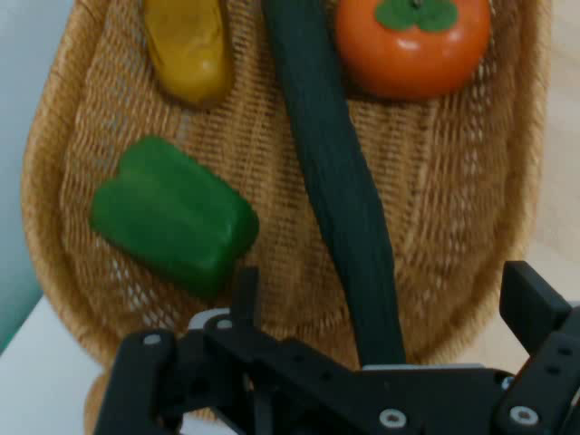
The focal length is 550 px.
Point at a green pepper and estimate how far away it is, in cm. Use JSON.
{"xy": [173, 213], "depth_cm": 28.2}
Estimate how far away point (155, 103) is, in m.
0.365
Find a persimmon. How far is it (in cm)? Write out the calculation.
Location: (412, 50)
Opposite edges: (339, 50), (486, 50)
Apparent size = 486 - 339 = 147 px
Physical size ~ 8.1 cm
Depth = focal length * physical size / apparent size = 550 * 8.1 / 147 = 30.3 cm
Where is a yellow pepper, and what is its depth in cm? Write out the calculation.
Location: (188, 46)
Opposite edges: (150, 57), (227, 41)
Apparent size = sqrt((227 - 150)**2 + (57 - 41)**2) = 79 px
Physical size ~ 4.6 cm
Depth = focal length * physical size / apparent size = 550 * 4.6 / 79 = 32.0 cm
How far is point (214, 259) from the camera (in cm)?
27.8
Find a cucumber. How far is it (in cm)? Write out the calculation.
Location: (335, 163)
Opposite edges: (306, 190), (369, 172)
Apparent size = sqrt((369 - 306)**2 + (190 - 172)**2) = 66 px
Physical size ~ 3.4 cm
Depth = focal length * physical size / apparent size = 550 * 3.4 / 66 = 28.3 cm
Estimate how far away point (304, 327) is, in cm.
31.8
